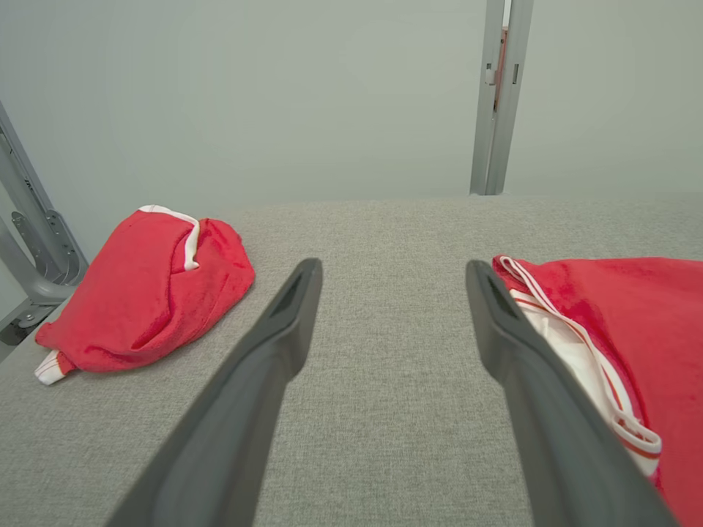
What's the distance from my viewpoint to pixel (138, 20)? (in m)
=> Maybe 0.646 meters.
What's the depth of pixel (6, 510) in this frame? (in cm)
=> Around 20.3 centimeters.
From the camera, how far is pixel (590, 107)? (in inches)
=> About 25.7 inches.
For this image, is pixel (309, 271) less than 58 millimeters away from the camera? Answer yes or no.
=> no
